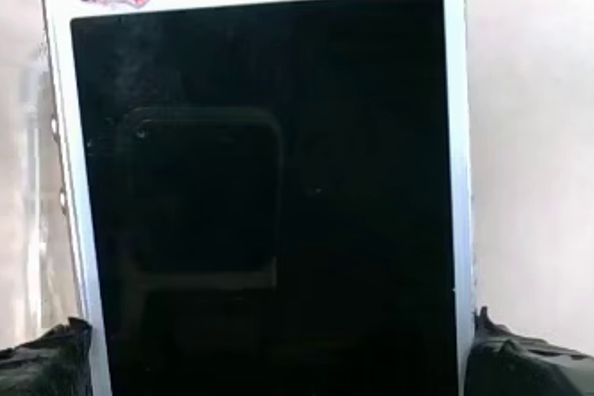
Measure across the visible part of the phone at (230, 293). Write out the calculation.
True span: about 5.3 cm
Edge pixels: (80, 304), (471, 276)
Span in the image = sqrt((471 - 80)^2 + (304 - 276)^2) = 392 px
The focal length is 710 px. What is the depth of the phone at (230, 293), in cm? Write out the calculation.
Distance from the camera = focal length * true span / span in the image = 710 * 5.3 / 392 = 9.6 cm
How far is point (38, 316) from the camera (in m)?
0.130
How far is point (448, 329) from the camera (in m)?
0.095
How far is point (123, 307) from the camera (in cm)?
9.4
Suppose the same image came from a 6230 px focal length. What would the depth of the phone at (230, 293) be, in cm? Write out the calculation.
Distance from the camera = focal length * true span / span in the image = 6230 * 5.3 / 392 = 84.2 cm
